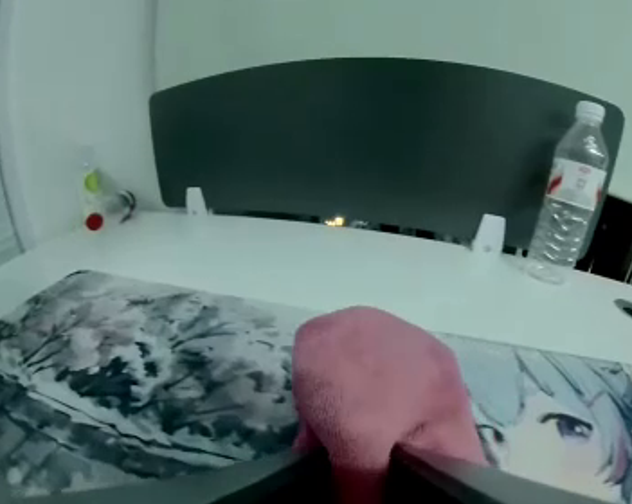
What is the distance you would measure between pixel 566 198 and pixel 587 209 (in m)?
0.031

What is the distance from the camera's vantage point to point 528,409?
11.4cm

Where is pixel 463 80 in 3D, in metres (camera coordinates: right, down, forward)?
(0.180, -0.234, 0.308)

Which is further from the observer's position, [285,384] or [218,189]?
[218,189]

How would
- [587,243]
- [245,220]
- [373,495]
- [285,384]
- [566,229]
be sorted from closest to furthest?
[373,495] → [285,384] → [566,229] → [587,243] → [245,220]

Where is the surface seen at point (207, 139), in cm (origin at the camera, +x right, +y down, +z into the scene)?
(-19.8, -20.7, 49.3)

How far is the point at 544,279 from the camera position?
27.8 cm

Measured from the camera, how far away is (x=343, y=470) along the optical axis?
3.18 inches

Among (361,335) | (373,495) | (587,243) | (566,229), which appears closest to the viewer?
(373,495)

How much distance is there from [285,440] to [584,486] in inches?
6.22

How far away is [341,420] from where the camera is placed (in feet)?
0.293

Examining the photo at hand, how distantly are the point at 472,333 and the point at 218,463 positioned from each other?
7.73 inches

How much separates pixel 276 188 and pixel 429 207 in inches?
9.91

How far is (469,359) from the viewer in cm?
16.0

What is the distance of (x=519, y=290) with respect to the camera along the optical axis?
0.256 m

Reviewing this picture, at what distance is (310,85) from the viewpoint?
39.2 centimetres

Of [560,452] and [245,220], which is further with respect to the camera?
[245,220]

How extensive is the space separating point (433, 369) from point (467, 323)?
0.122 meters

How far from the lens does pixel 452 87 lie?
1.039 ft

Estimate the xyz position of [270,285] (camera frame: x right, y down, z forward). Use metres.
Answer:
(-0.045, 0.032, 0.270)

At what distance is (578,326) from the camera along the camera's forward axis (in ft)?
0.614

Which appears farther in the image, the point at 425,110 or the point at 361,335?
the point at 425,110

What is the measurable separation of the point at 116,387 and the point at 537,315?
1.160 ft
